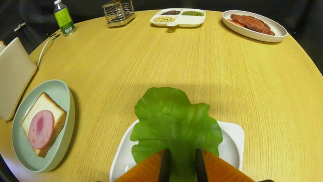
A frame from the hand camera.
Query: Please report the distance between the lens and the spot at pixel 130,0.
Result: The spot at pixel 130,0 sits about 41.2cm away.
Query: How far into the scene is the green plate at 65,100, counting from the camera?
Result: 22.4cm from the camera.
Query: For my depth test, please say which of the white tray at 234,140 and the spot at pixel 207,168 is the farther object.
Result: It's the white tray at 234,140.
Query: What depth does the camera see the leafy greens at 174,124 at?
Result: It's about 15.9cm away.
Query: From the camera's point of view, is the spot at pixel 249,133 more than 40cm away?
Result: No
